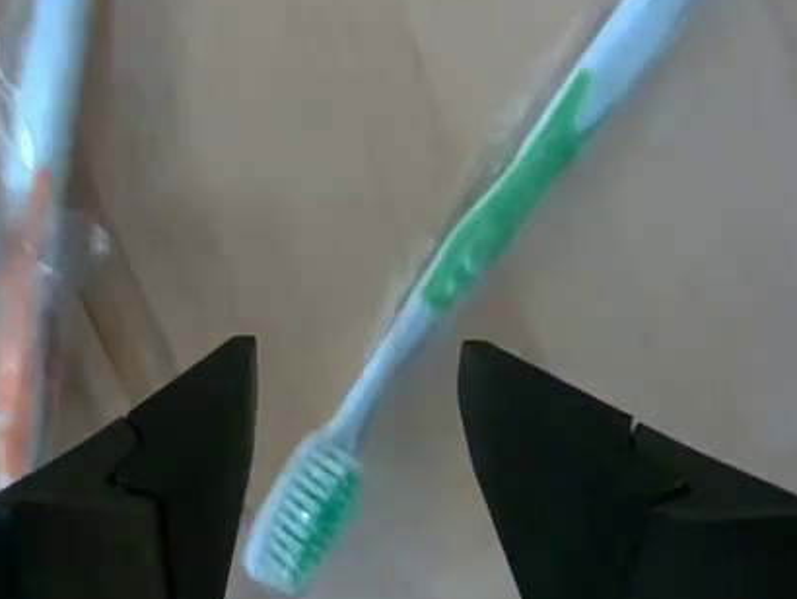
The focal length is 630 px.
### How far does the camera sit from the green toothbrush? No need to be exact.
14 cm

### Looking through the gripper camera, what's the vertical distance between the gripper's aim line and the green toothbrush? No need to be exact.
4 cm down

